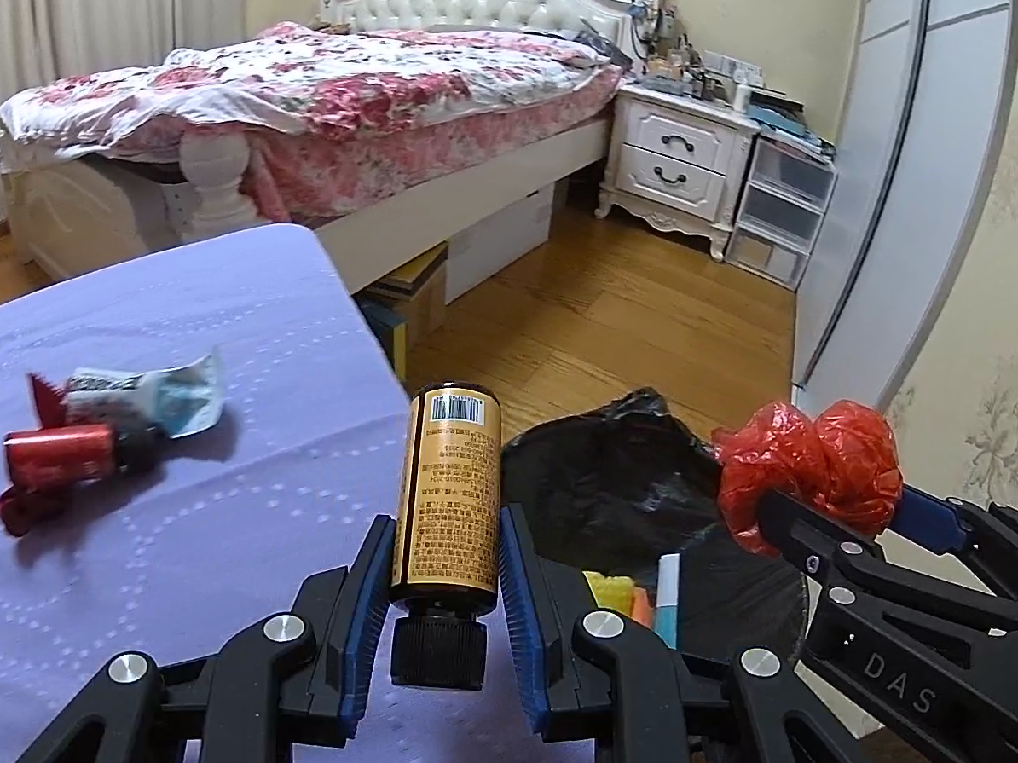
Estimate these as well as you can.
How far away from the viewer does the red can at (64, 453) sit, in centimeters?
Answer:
About 17.1 centimeters.
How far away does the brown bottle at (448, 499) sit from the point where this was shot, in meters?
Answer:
About 0.109 meters.
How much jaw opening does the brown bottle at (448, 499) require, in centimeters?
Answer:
About 2.2 centimeters.
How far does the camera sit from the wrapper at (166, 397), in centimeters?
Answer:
About 20.8 centimeters.
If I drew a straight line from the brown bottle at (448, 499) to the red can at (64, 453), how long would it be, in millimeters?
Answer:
About 166 millimeters.
